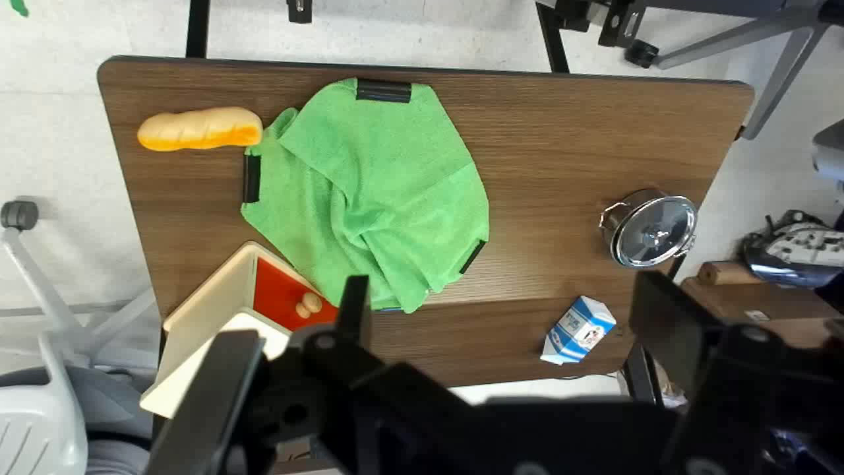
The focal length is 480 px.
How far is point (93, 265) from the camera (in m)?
1.256
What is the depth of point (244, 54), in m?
1.041
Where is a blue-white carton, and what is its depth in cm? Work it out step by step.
Location: (579, 329)
Endpoints: (559, 319), (591, 349)
Size in pixels = sqrt((591 - 559)^2 + (349 - 319)^2) = 44 px
True size: about 5.9 cm
Distance = focal length * true size / size in pixels = 480 * 5.9 / 44 = 64.4 cm
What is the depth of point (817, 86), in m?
1.353
